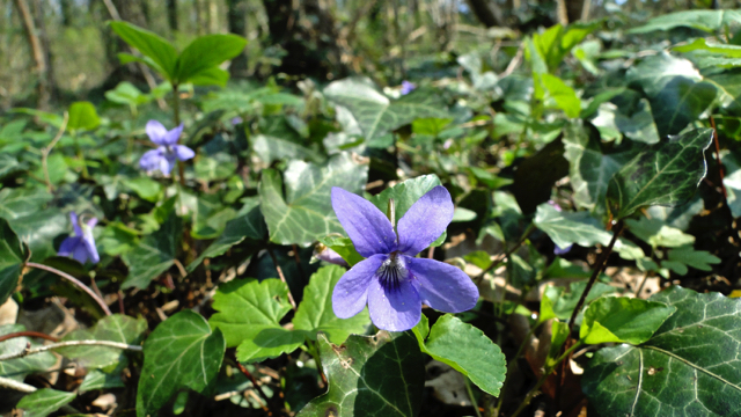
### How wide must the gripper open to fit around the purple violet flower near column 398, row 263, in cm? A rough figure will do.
2 cm.

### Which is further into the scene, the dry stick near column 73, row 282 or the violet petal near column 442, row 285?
The dry stick.

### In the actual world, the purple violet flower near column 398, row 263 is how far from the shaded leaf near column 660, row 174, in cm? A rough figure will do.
6 cm.

